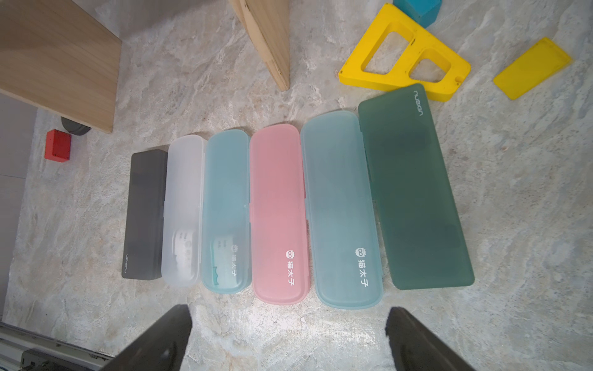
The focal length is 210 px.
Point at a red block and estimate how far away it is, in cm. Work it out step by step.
Location: (58, 149)
Edges: (56, 161), (59, 130)
Apparent span = √((59 - 56)² + (161 - 130)²) = 31 px
Real span ≈ 6.5 cm
Depth = focal length × real span / apparent span = 210 × 6.5 / 31 = 44.0 cm
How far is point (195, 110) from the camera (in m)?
0.363
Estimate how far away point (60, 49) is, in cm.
36.2
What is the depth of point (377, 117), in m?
0.239
